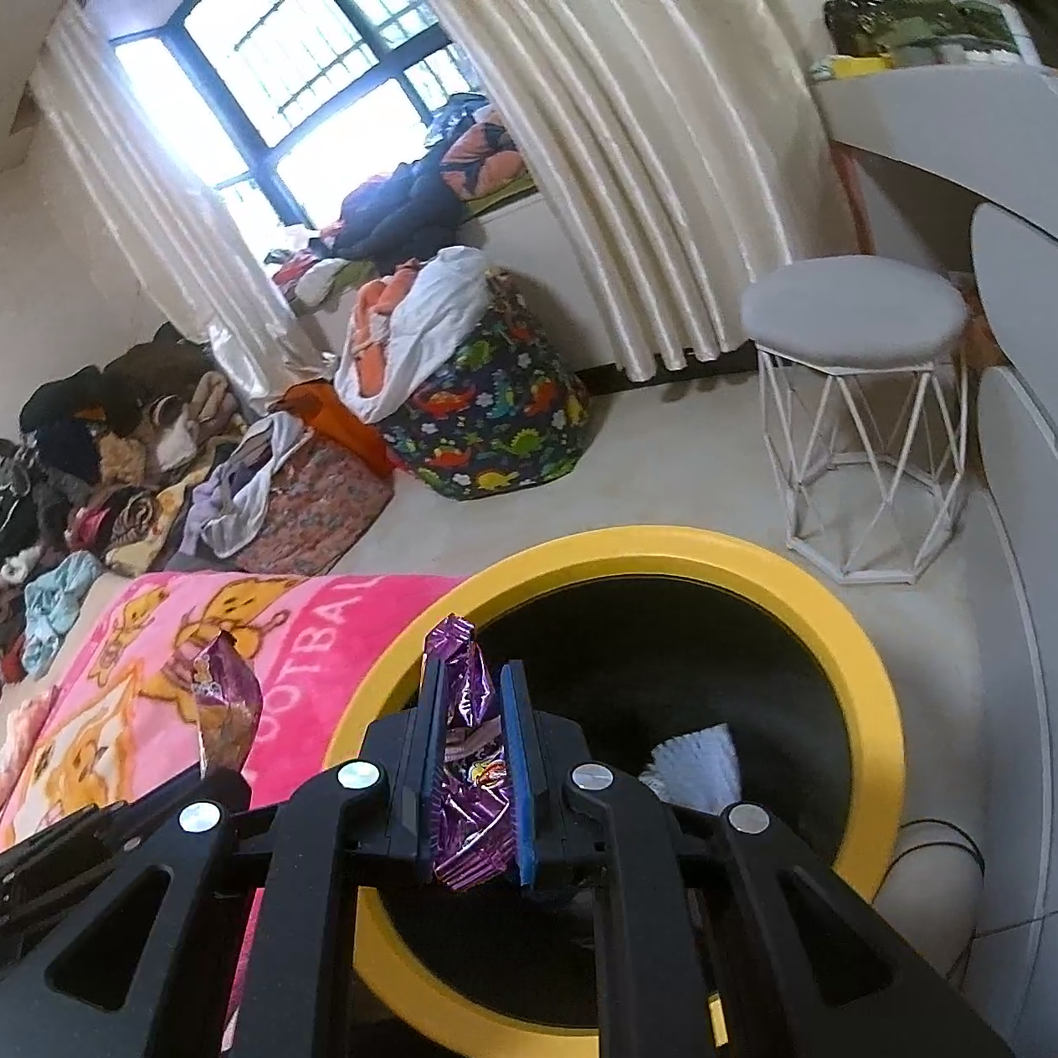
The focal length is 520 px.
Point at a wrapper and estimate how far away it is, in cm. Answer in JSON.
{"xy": [228, 693], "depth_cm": 17.0}
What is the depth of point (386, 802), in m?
0.08
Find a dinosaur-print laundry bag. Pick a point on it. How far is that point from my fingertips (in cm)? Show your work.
Where the fingertips would meet: at (478, 690), depth ~ 12.9 cm
Dinosaur-print laundry bag: at (498, 421), depth ~ 116.8 cm
Forward = object depth - fingertip depth = 116.8 - 12.9 = 103.9 cm
Right of the fingertips ~ 5.4 cm
Down from the fingertips ~ -33.2 cm
Total distance = sqrt(forward**2 + right**2 + down**2) = sqrt(103.9**2 + 5.4**2 + (-33.2)**2) = 109.2 cm
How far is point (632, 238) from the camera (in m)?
0.94
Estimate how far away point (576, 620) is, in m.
0.30
